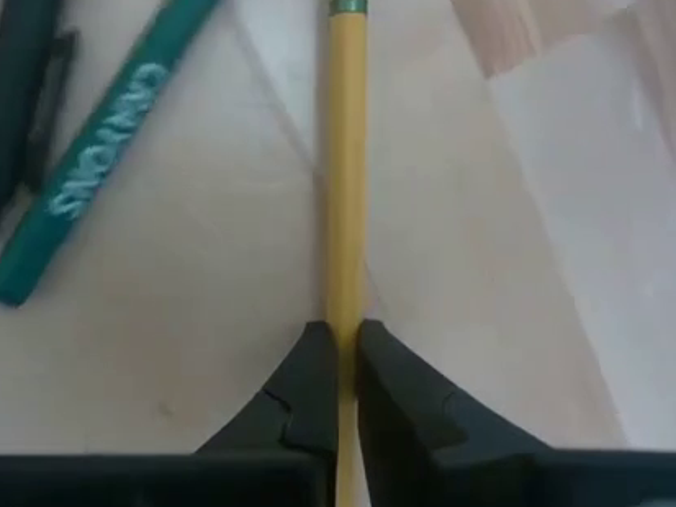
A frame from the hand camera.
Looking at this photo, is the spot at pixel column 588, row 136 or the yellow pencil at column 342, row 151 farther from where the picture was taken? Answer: The spot at pixel column 588, row 136.
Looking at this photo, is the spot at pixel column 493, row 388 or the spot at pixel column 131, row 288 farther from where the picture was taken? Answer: The spot at pixel column 493, row 388.
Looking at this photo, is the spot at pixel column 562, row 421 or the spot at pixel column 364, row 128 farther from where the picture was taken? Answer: The spot at pixel column 562, row 421.
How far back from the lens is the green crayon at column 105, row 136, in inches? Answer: 3.5 inches.
